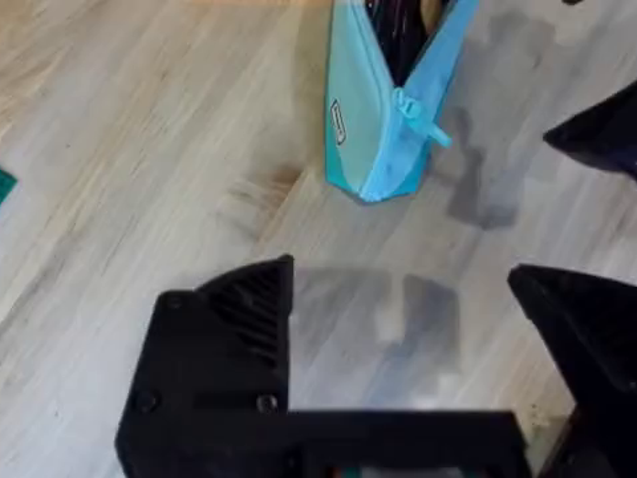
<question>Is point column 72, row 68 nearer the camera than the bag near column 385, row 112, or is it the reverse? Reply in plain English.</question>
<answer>Comparing point column 72, row 68 and the bag near column 385, row 112, the smaller distance from the camera belongs to the bag near column 385, row 112.</answer>
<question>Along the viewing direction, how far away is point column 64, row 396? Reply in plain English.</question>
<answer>The depth of point column 64, row 396 is 14.6 inches.</answer>
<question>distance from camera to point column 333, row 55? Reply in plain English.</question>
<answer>The image puts point column 333, row 55 at a depth of 14.8 inches.</answer>
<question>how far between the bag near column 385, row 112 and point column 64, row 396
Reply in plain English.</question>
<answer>As the crow flies, the bag near column 385, row 112 to point column 64, row 396 is 12.8 inches.</answer>
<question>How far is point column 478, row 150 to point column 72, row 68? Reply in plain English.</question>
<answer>As the crow flies, point column 478, row 150 to point column 72, row 68 is 14.1 inches.</answer>
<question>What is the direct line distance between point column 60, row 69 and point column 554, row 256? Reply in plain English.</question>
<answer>Going straight from point column 60, row 69 to point column 554, row 256 covers 17.7 inches.</answer>
